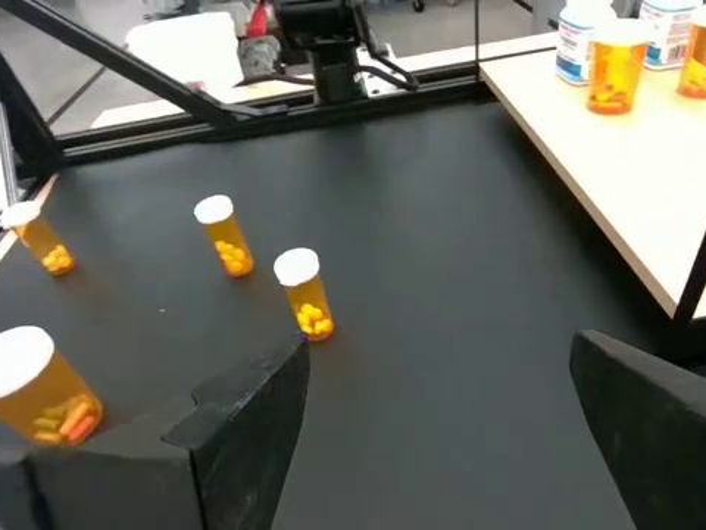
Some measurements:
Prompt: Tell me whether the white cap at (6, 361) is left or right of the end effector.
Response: Left, that's it.

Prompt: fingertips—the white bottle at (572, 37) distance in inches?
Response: I'd put it at 16.9 in.

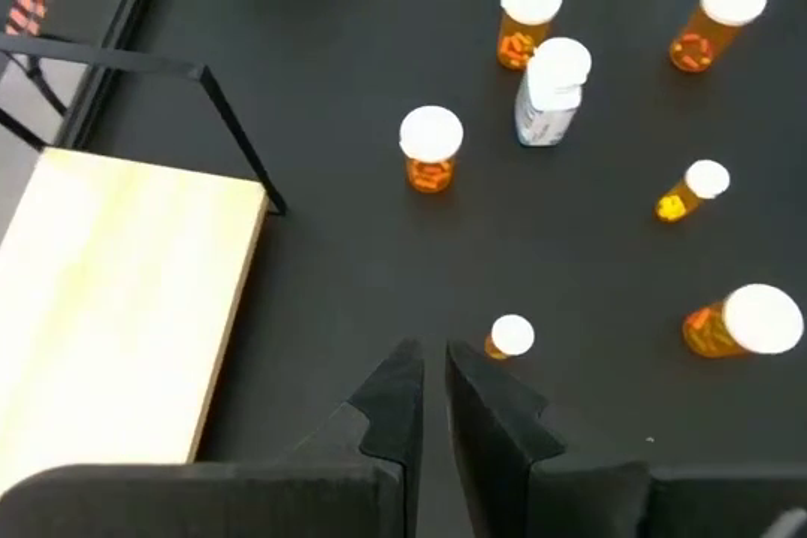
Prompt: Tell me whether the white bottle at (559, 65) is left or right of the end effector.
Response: Right, that's it.

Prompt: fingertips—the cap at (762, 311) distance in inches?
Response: I'd put it at 12.4 in.

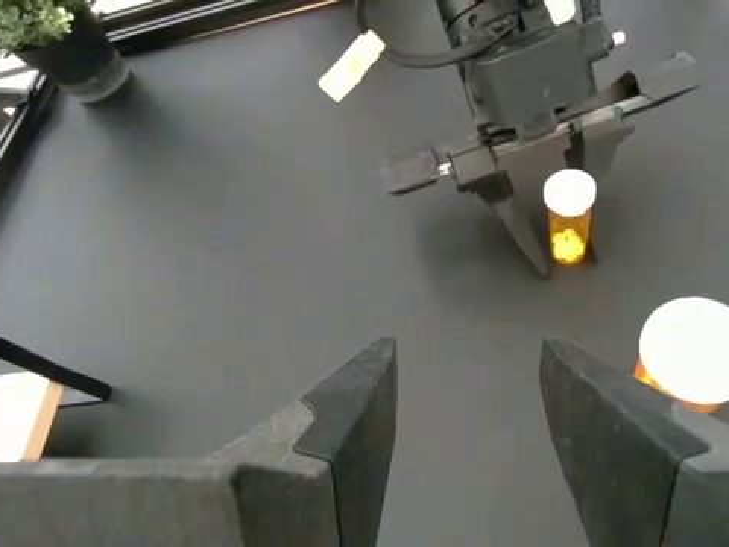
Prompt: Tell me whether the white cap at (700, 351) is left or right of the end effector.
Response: Right, that's it.

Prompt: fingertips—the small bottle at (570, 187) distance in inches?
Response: I'd put it at 7.3 in.

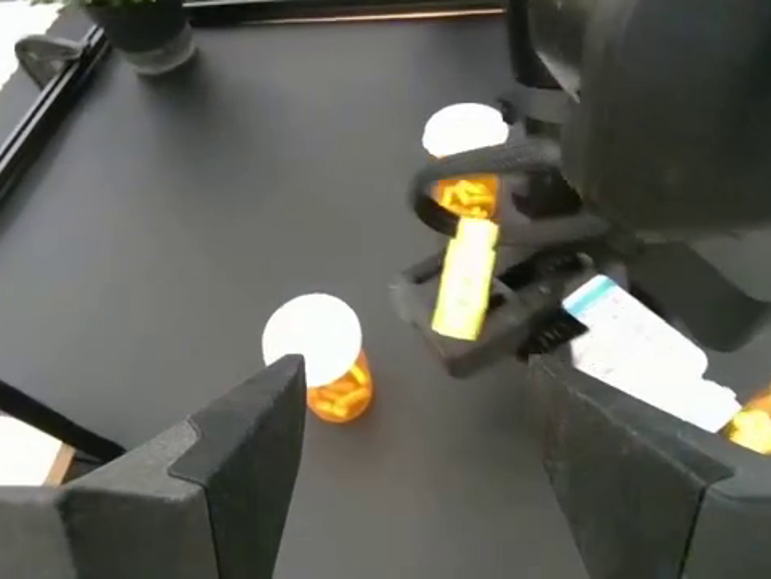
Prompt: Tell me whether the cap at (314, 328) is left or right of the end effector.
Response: Left, that's it.

